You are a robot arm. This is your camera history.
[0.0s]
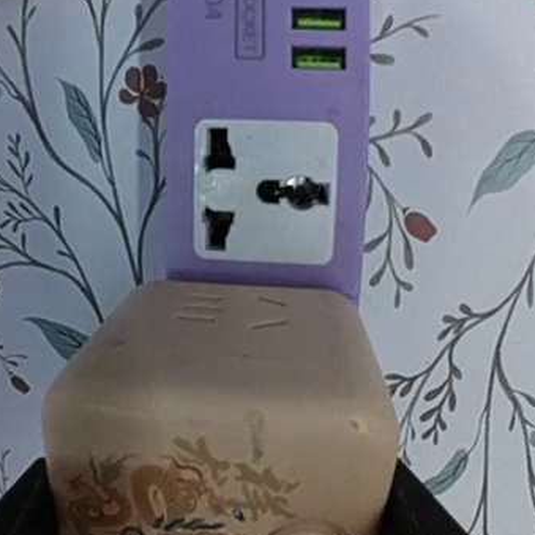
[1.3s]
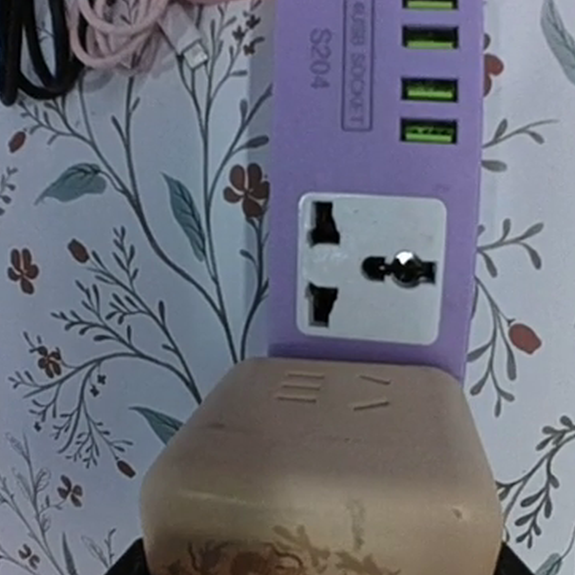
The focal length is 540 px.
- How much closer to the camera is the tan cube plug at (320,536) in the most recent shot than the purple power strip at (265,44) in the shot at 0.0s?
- 52 mm
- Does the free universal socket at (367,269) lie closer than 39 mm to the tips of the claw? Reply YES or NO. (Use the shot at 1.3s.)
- NO
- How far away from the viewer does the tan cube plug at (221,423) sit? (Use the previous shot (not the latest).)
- 72 mm
